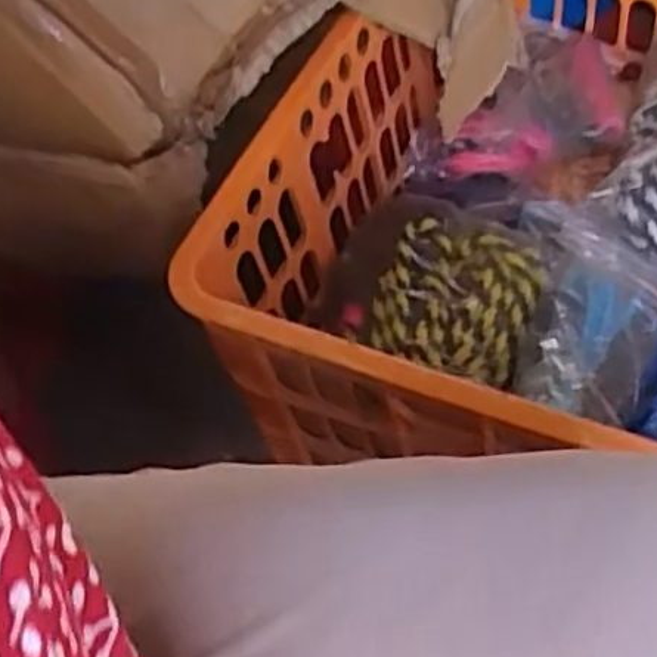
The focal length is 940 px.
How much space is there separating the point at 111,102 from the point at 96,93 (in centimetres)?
1.1

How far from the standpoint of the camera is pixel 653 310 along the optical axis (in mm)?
593

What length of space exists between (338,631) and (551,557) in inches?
2.25

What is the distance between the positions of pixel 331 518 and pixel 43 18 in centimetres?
47.3

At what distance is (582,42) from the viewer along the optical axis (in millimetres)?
795

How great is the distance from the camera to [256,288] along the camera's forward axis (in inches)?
24.39

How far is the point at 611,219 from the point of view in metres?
0.618

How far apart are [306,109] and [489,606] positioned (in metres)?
0.454

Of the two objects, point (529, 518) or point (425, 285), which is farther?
point (425, 285)

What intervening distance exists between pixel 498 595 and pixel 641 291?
0.423 metres

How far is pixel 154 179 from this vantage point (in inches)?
24.13

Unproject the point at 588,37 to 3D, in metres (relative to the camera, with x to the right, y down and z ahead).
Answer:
(0.221, -0.244, 0.804)

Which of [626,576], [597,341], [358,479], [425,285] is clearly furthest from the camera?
[425,285]

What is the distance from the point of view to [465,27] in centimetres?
67.5

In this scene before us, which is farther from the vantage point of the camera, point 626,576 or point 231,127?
point 231,127

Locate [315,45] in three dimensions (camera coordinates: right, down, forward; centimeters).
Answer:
(-0.6, -17.6, 61.5)

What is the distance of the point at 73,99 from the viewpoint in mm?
640

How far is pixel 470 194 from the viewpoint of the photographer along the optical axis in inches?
29.90

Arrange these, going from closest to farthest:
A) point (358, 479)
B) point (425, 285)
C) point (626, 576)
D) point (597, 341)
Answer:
1. point (626, 576)
2. point (358, 479)
3. point (597, 341)
4. point (425, 285)

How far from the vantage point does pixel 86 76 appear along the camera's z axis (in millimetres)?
628

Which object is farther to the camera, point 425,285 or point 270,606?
point 425,285

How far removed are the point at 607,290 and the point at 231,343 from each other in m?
0.243

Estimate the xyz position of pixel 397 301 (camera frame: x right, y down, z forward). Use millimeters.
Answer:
(48, -18, 645)
